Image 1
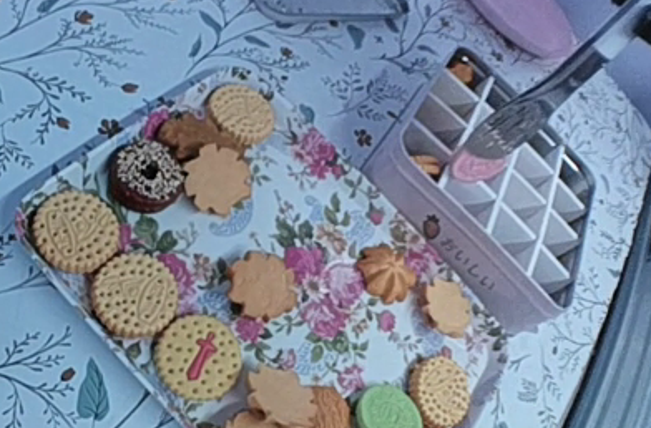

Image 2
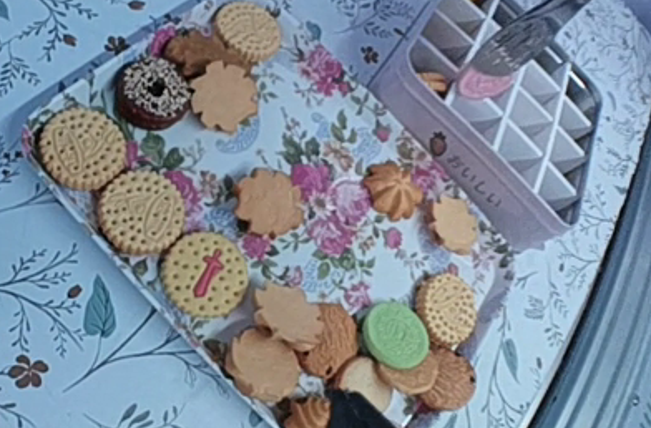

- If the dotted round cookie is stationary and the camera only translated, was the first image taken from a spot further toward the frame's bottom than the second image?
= no
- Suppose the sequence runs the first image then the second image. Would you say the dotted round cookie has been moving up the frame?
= yes
